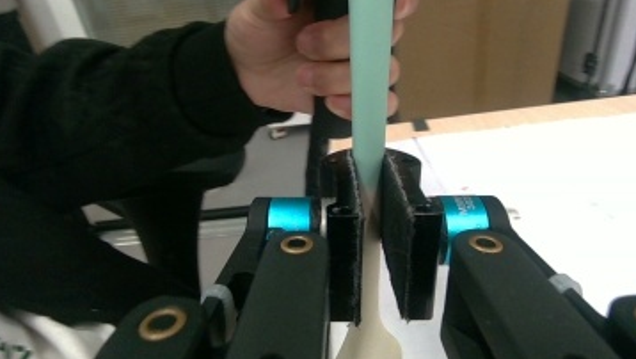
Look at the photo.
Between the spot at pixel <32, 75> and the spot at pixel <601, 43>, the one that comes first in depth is the spot at pixel <32, 75>.
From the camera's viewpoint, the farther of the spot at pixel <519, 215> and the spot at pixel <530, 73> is the spot at pixel <530, 73>.
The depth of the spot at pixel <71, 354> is 0.275 metres.
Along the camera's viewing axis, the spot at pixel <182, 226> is 0.459 metres out.
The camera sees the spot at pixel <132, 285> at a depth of 0.361 metres.
